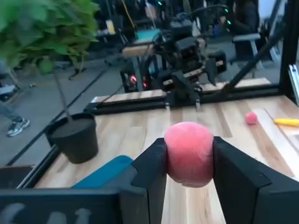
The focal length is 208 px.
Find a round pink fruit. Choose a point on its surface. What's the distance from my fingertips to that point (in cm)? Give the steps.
Where the fingertips would meet: at (187, 147), depth ≈ 11.0 cm
Round pink fruit: at (188, 153), depth ≈ 9.6 cm
Ahead = object depth - fingertip depth = 9.6 - 11.0 = -1.4 cm
Right of the fingertips ≈ -0.1 cm
Down from the fingertips ≈ 0.1 cm
Straight-line distance = √(ahead² + right² + down²) = √((-1.4)² + (-0.1)² + 0.1²) = 1.4 cm
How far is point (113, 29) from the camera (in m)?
4.00
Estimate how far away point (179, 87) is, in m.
0.56
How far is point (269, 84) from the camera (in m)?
0.81
